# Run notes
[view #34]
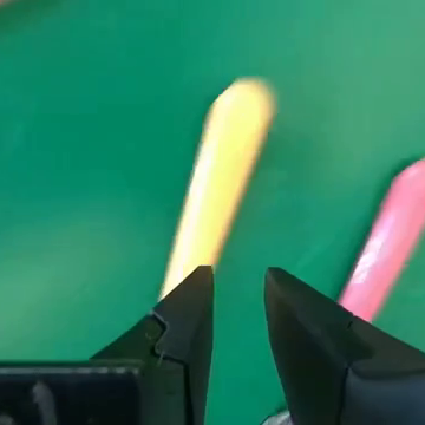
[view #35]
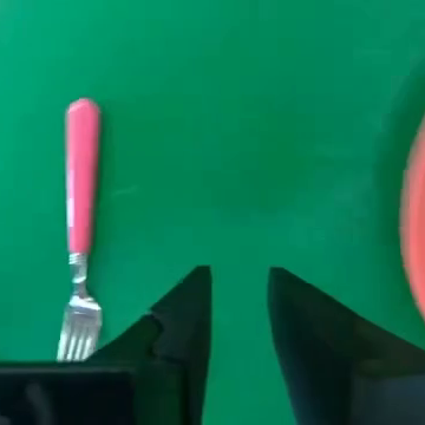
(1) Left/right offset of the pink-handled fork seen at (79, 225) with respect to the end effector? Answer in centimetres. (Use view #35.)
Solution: 9.7 centimeters left
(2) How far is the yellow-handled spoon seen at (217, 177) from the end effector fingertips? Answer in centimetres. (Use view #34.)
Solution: 6.5 centimeters
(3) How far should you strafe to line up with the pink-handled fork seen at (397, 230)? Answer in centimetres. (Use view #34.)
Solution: 7.8 centimeters right
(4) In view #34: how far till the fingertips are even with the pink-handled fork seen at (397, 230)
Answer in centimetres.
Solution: 6.5 centimeters
